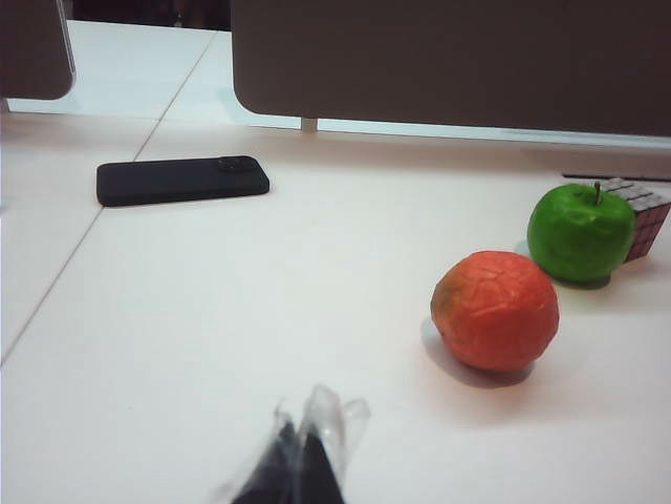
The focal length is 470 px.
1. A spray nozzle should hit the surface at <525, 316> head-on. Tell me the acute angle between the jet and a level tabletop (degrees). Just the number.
28
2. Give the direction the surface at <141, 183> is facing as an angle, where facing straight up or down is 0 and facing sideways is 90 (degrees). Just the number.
1
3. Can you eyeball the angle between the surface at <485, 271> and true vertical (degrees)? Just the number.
68
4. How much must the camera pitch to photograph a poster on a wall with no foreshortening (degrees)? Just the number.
33
